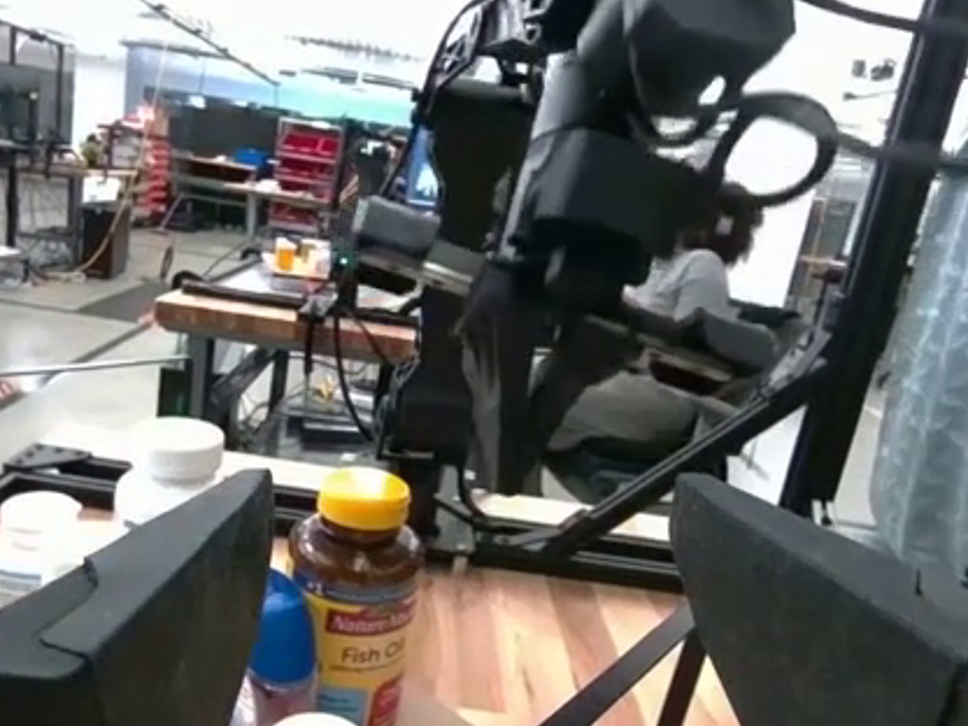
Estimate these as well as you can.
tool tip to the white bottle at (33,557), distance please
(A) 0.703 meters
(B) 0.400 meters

(B)

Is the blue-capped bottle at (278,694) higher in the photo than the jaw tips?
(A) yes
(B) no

(B)

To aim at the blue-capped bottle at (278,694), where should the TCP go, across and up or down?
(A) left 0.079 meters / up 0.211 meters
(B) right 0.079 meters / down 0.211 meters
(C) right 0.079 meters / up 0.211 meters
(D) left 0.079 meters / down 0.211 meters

(D)

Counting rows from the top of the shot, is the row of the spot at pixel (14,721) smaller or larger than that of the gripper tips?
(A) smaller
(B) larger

(B)

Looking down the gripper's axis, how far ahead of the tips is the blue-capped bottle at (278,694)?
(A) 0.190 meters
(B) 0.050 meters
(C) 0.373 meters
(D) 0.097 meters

(A)

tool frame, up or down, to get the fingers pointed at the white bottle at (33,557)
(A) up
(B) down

(B)

